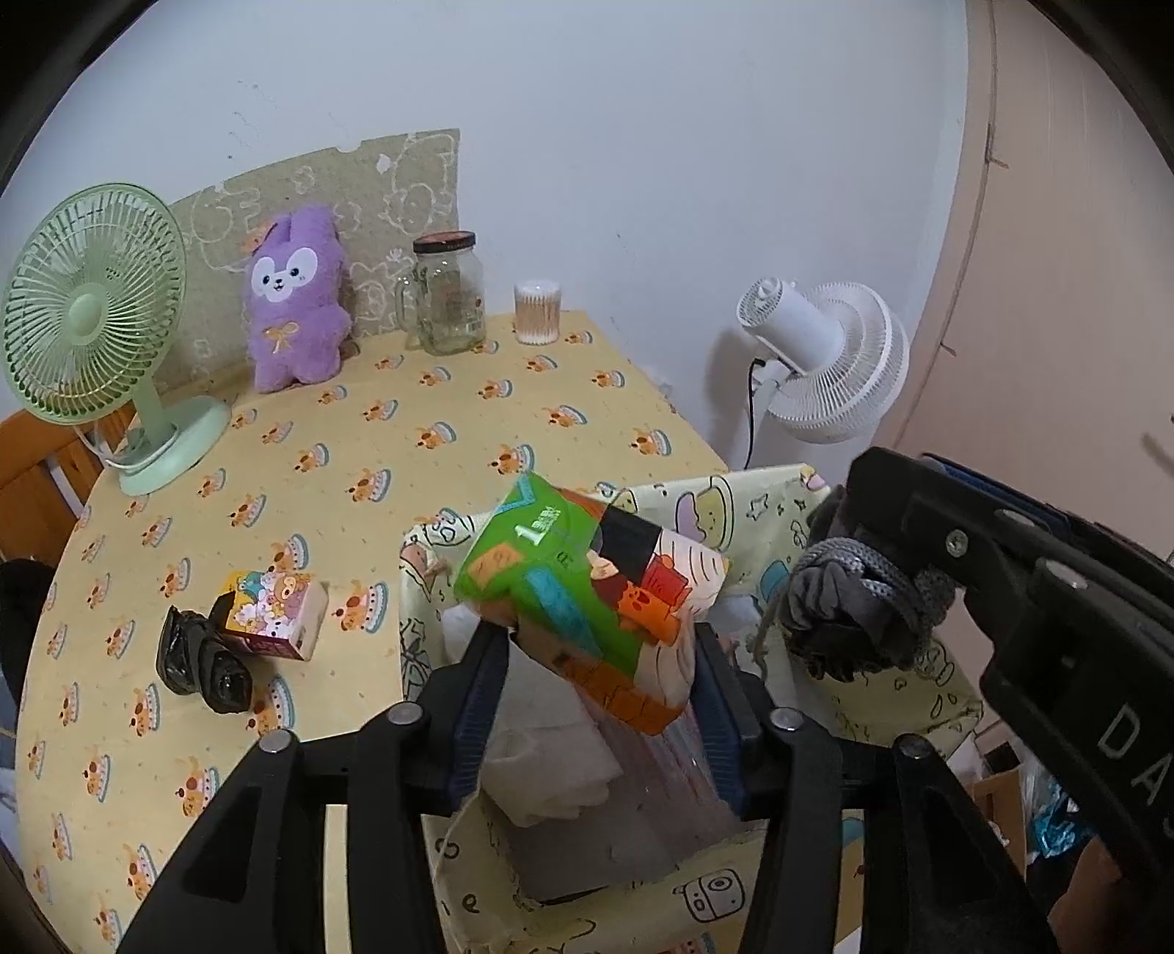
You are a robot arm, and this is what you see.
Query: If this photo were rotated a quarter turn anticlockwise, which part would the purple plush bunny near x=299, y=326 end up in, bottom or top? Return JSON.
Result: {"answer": "bottom"}
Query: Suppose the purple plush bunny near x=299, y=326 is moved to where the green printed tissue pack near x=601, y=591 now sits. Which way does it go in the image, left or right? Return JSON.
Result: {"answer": "right"}
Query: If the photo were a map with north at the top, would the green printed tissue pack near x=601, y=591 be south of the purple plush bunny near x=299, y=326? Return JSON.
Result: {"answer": "yes"}
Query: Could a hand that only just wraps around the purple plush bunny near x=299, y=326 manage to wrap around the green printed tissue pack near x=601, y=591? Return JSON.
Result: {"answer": "yes"}
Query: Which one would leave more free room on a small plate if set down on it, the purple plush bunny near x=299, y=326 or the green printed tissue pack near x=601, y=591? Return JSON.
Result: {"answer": "the green printed tissue pack"}
